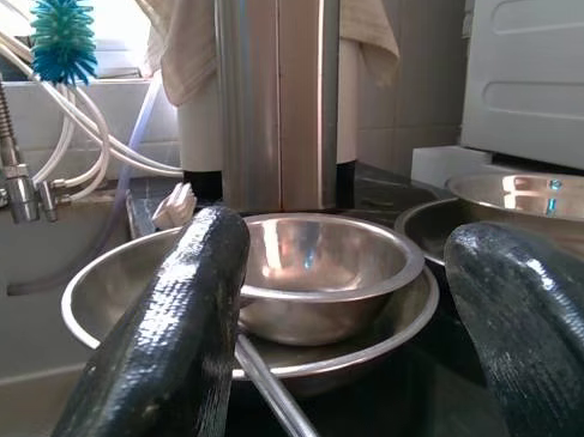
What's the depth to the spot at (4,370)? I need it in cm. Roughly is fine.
59 cm
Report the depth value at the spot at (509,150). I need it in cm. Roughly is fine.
56 cm
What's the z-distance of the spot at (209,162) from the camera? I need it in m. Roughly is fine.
0.53 m
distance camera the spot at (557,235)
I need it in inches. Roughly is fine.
12 in
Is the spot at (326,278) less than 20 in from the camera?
yes
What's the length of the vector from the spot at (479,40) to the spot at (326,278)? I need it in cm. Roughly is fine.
43 cm
